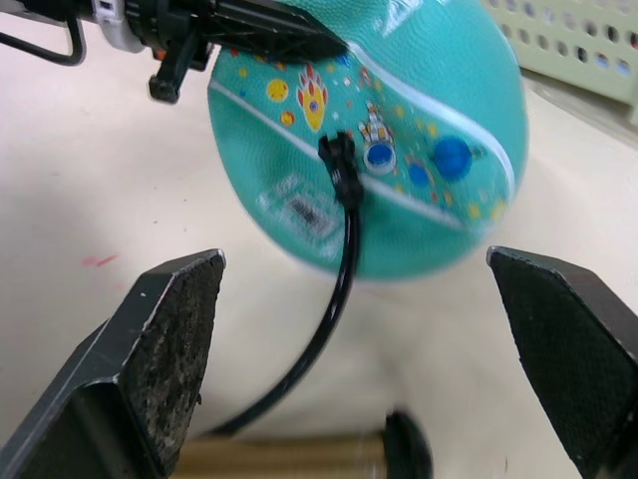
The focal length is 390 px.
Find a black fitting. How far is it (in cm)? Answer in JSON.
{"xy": [337, 150], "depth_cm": 18.9}
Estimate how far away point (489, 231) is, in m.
0.17
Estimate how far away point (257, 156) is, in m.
0.21
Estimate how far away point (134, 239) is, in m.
0.26
